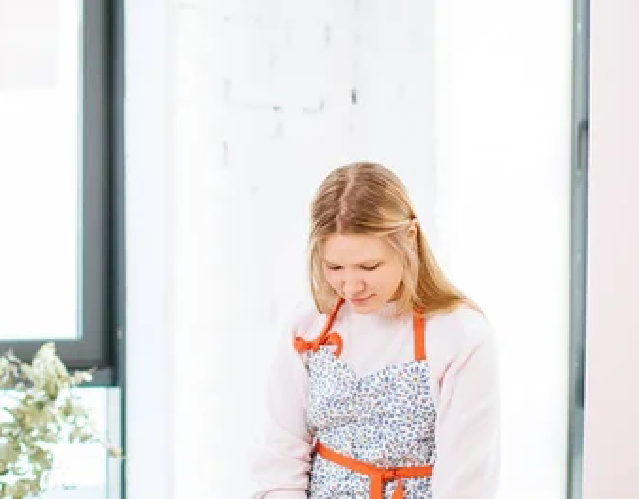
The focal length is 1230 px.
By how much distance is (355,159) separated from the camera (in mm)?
2864

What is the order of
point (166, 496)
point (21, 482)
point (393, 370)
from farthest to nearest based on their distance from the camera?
1. point (166, 496)
2. point (21, 482)
3. point (393, 370)

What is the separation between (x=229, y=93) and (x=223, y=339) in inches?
22.9

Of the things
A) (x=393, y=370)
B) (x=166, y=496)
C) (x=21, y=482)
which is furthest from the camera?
(x=166, y=496)

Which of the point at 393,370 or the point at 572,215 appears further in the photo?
the point at 572,215

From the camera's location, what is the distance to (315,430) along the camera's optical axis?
75.5 inches

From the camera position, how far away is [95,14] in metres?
3.07

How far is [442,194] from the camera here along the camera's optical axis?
9.11ft

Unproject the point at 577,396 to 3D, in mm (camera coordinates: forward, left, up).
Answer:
(2409, -507, -288)

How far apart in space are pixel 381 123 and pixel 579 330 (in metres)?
0.73

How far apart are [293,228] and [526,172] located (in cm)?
58

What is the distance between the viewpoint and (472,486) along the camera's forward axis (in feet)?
5.67

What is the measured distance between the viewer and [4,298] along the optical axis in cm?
302

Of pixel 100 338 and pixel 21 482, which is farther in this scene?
pixel 100 338

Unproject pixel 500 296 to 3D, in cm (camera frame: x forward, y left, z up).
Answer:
(266, -39, -10)

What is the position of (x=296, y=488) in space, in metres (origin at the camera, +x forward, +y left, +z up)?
(1.89, 0.03, -0.37)

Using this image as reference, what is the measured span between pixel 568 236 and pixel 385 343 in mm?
841

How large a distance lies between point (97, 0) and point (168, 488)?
1.20 m

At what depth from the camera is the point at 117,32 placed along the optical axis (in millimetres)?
3076

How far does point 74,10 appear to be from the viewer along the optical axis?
309cm

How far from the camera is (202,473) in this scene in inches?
115

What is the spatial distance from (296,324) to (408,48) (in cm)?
107

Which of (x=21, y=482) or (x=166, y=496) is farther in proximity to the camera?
(x=166, y=496)
